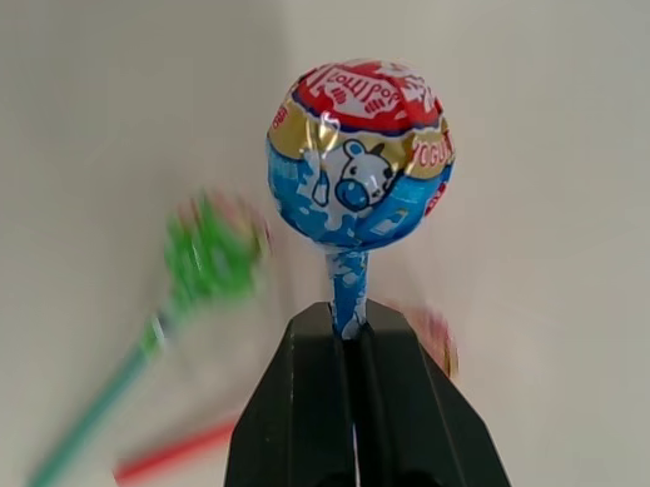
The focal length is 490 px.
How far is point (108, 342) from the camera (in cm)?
13.6
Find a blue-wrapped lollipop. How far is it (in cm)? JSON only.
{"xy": [361, 170], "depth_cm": 7.1}
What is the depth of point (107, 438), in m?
0.135
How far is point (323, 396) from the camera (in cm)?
6.8
